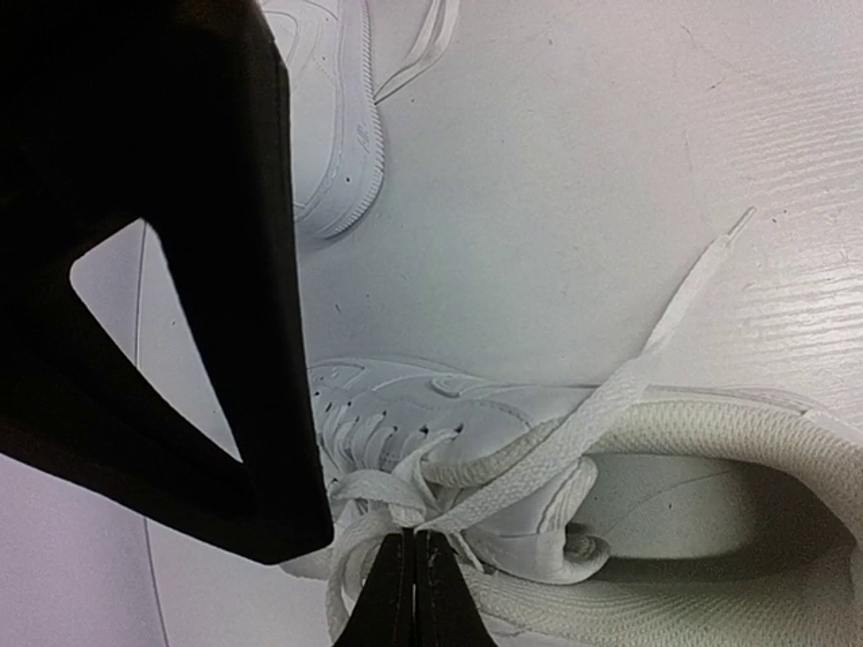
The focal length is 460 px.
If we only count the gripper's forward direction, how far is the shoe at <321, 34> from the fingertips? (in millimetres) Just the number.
227
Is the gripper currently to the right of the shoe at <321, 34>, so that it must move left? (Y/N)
Y
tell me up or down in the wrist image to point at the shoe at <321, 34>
up
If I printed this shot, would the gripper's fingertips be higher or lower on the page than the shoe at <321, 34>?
lower
